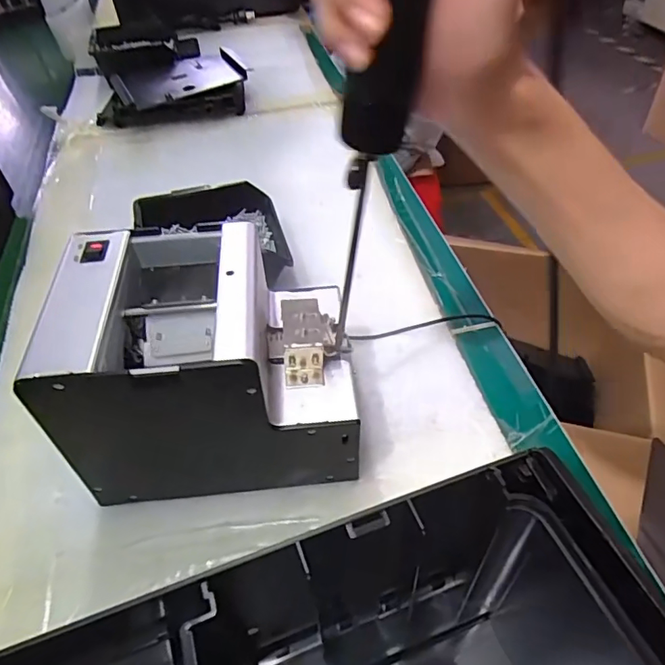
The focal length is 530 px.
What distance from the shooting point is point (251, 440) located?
331 millimetres

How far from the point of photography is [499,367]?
45.2 cm

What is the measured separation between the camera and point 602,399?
113.2 cm

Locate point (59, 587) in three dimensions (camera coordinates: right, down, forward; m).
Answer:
(-0.170, 0.159, 0.330)

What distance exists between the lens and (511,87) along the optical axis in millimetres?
220

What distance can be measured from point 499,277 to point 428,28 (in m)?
0.94

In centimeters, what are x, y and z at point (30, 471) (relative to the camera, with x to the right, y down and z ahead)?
(-21.9, 10.1, 38.4)

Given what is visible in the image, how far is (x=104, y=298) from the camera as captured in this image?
0.31 metres

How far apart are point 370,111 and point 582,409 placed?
106.7 centimetres

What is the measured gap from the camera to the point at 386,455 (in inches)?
15.12

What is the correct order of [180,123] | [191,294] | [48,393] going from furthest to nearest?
[180,123]
[191,294]
[48,393]

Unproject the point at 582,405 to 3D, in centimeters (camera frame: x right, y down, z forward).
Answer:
(53.5, 15.7, 113.0)

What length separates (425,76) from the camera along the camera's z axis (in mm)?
219

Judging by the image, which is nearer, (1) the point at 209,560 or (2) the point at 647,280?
(2) the point at 647,280

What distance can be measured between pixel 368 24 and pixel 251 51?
88.8 centimetres

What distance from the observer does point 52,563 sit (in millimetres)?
341

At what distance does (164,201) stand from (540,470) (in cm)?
42.9

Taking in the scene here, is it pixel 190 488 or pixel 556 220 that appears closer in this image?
pixel 556 220

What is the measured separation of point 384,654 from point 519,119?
0.28 m

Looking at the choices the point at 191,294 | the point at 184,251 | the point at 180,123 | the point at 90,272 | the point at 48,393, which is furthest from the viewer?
the point at 180,123

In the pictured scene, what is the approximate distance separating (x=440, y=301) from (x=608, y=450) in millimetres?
408

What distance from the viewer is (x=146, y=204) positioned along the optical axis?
0.52 metres
